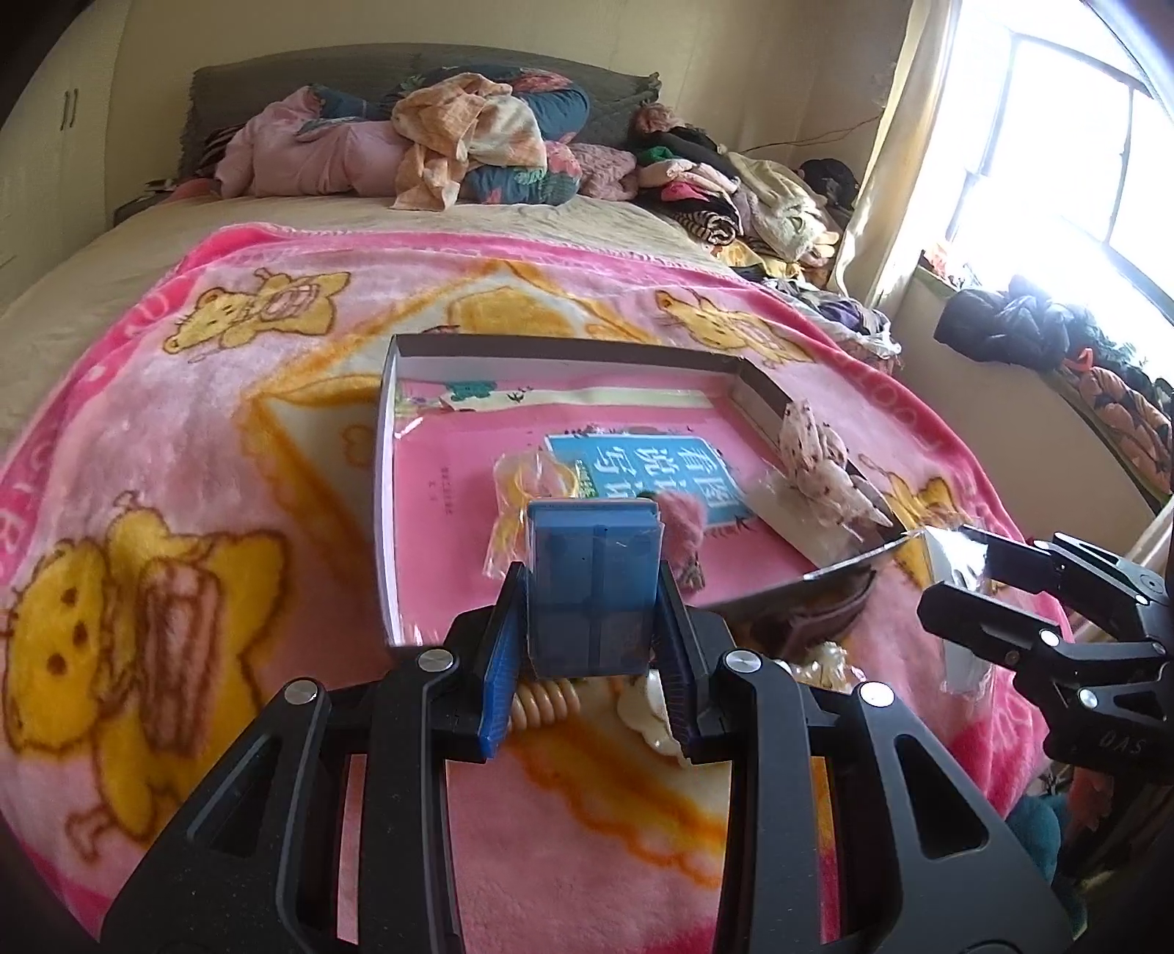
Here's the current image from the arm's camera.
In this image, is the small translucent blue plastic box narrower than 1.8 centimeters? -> No
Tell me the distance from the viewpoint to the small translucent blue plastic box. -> About 9.8 centimeters
